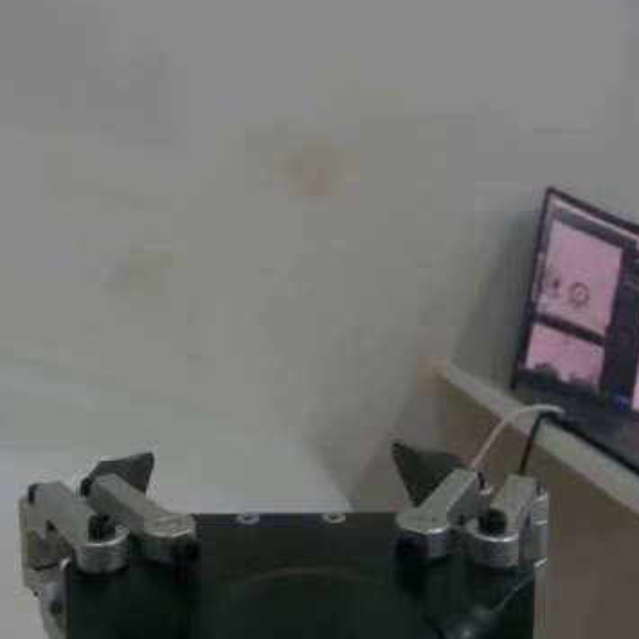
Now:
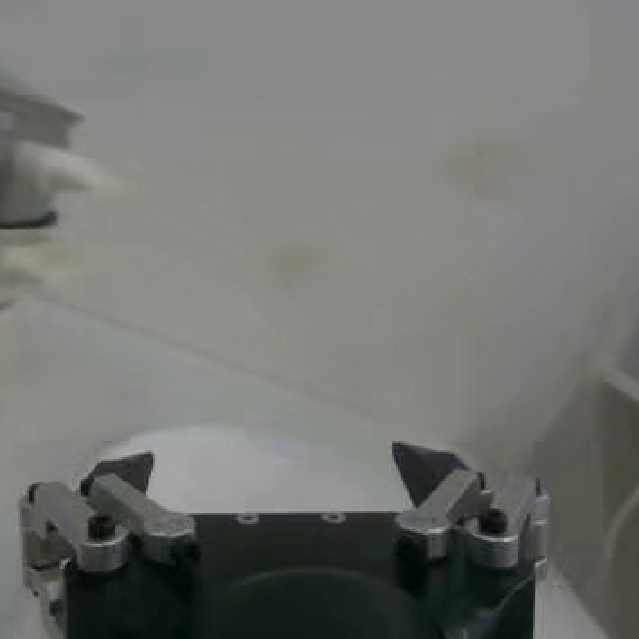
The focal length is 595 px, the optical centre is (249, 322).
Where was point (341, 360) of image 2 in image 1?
[187, 369]
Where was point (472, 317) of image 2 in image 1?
[315, 319]
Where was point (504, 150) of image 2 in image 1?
[336, 155]
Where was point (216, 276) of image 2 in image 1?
[51, 287]
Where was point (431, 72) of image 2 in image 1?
[262, 78]
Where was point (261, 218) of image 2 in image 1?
[96, 225]
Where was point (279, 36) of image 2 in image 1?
[106, 36]
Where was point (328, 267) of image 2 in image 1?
[169, 274]
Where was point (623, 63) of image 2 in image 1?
[439, 75]
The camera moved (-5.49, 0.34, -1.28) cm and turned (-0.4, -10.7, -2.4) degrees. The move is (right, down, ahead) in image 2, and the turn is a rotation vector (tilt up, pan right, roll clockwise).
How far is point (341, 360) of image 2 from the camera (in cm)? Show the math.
In image 1: (187, 369)
Lens distortion: small
Corrected for the turn = (187, 369) rotated by (0.4, 10.7, 2.4) degrees = (297, 364)
Disparity in x = 297 - 341 = -44 px
Pixels from centre = 297 - 249 = 48 px
Depth = (focal length · move right - pixels from centre · move ahead) / disparity = (595 · (-5.49) - 48 · (-1.28)) / (-44) = (-3266.55 - (-61.44)) / (-44) = -3205.11 / (-44) = 72.8 cm
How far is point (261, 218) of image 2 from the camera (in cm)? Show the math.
In image 1: (96, 225)
Lens distortion: small
Corrected for the turn = (96, 225) rotated by (0.4, 10.7, 2.4) degrees = (214, 220)
Disparity in x = 214 - 261 = -47 px
Pixels from centre = 214 - 249 = -35 px
Depth = (focal length · move right - pixels from centre · move ahead) / disparity = (595 · (-5.49) - (-35) · (-1.28)) / (-47) = (-3266.55 - 44.8) / (-47) = -3311.35 / (-47) = 70.5 cm
